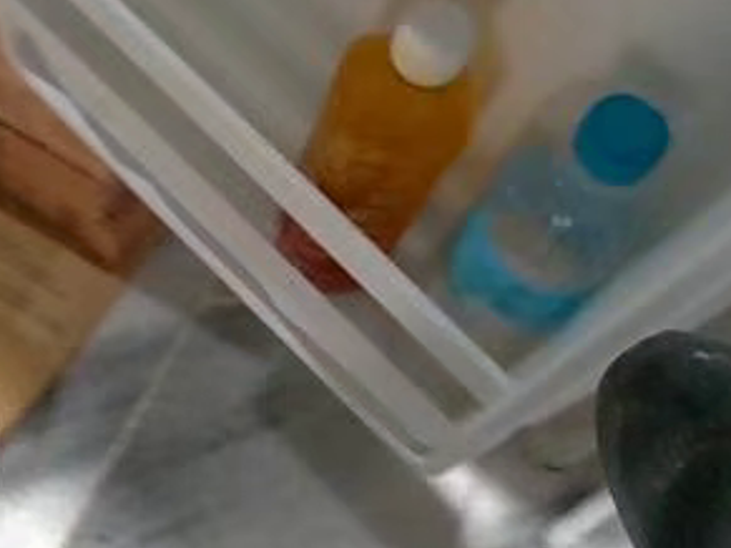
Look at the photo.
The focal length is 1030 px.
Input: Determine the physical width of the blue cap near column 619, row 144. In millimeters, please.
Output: About 31 mm.
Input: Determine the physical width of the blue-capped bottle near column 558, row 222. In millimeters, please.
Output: About 65 mm.
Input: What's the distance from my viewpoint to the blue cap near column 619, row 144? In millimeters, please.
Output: About 378 mm.
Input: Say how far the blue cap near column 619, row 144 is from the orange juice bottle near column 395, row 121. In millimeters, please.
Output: About 93 mm.
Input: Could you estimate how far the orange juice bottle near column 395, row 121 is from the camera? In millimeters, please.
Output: About 430 mm.
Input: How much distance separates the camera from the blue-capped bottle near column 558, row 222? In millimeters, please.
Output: About 416 mm.
